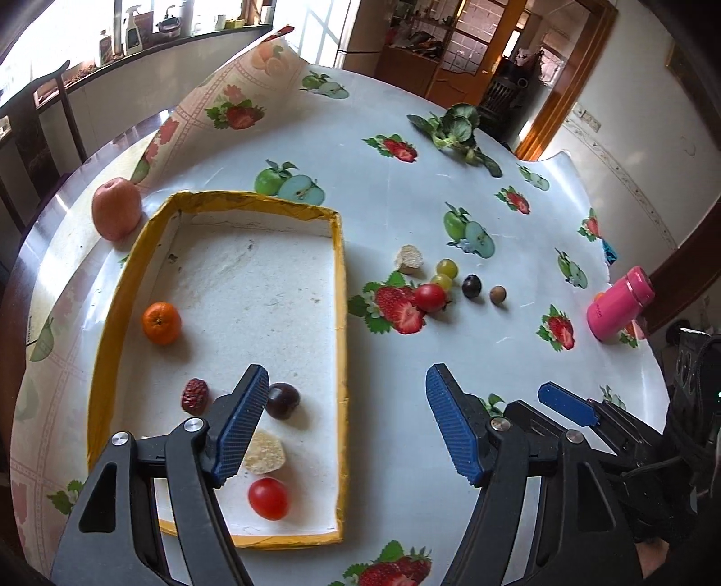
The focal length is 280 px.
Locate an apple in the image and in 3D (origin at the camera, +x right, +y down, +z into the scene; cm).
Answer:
(116,208), at (-25.3, -9.6, 21.6)

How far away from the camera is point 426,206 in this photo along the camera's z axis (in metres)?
0.358

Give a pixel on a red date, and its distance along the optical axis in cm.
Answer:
[195, 396], 17.4 cm

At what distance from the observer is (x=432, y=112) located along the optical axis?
0.464m

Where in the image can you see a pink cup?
[620,309]

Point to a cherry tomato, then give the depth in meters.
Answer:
(268,498), 0.141 meters

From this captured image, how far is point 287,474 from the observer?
173 millimetres

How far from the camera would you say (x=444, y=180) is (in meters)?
0.391

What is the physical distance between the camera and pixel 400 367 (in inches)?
9.63

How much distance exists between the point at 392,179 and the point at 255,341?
28.0 cm

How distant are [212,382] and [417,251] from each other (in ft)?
0.811

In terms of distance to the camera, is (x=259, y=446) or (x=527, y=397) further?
(x=527, y=397)

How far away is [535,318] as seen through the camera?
312 mm

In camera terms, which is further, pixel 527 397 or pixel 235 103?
pixel 235 103

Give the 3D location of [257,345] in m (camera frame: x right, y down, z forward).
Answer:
(-0.076, 0.042, 0.225)

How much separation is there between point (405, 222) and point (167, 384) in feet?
1.046

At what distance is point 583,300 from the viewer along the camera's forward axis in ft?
1.183

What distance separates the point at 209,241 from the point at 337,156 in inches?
8.28

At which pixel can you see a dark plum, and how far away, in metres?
(283, 400), 0.186 metres

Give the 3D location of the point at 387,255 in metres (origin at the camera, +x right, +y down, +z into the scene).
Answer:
(0.046, -0.046, 0.312)

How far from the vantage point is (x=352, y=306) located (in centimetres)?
26.8

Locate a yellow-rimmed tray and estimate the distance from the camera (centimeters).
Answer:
[340,293], 23.2 centimeters

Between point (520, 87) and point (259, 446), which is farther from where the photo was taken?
point (520, 87)
